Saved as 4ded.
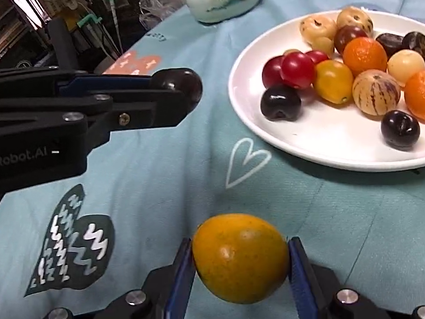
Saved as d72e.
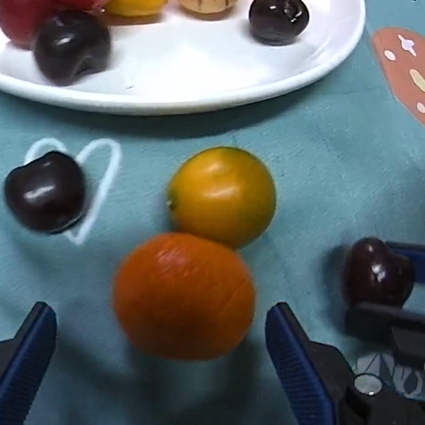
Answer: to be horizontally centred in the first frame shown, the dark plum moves left.
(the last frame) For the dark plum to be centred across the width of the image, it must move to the right.
